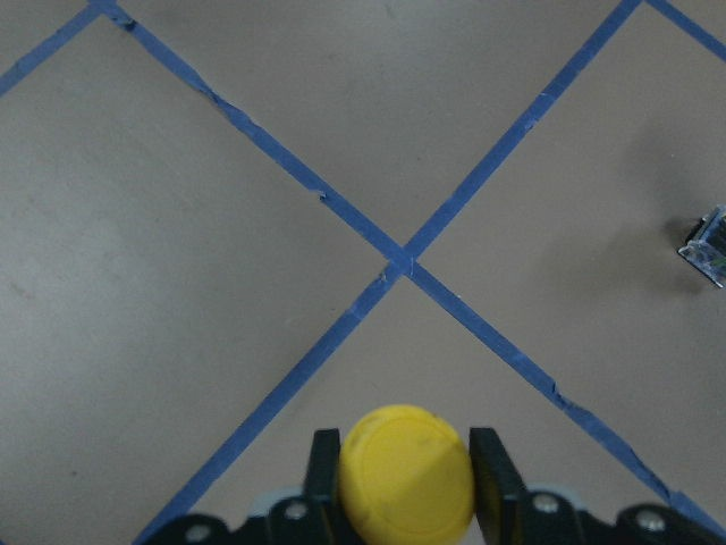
Please report the distance between the lens and the spot at column 210, row 503.
Looks like 10.3 in.
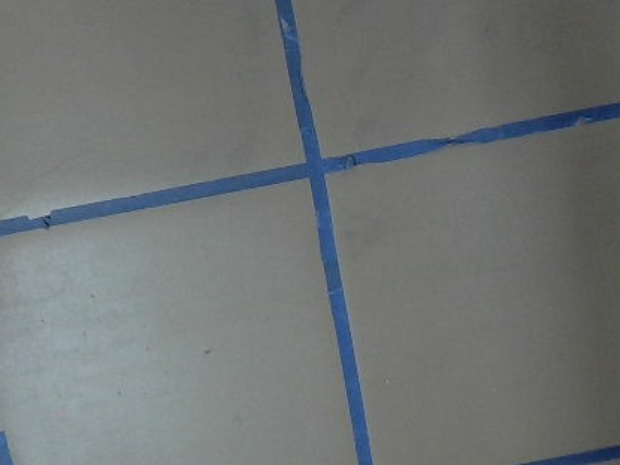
Please report the distance between the lens and the spot at column 14, row 305.
Looks like 18.1 in.
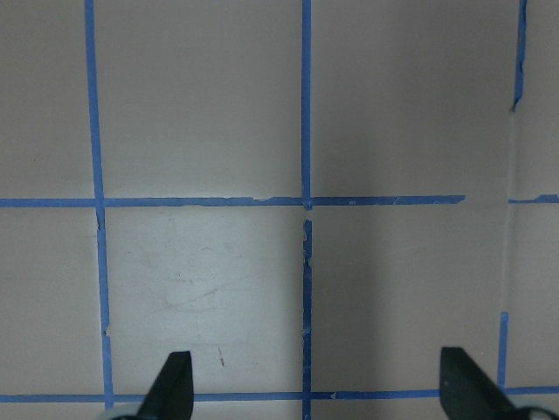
Please report the distance between the lens and the spot at column 337, row 49.
Looks like 18.0 in.
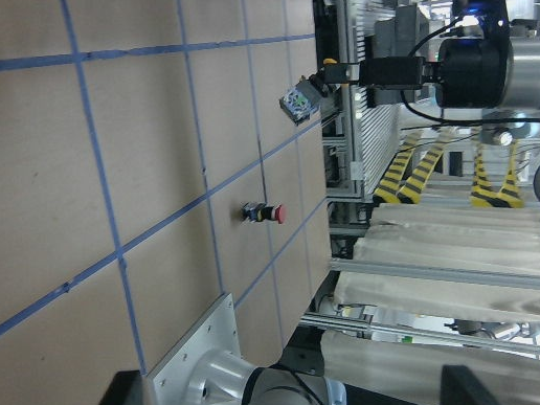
Please report the distance between the lens and the spot at column 323, row 197.
Looks like 59.5 in.
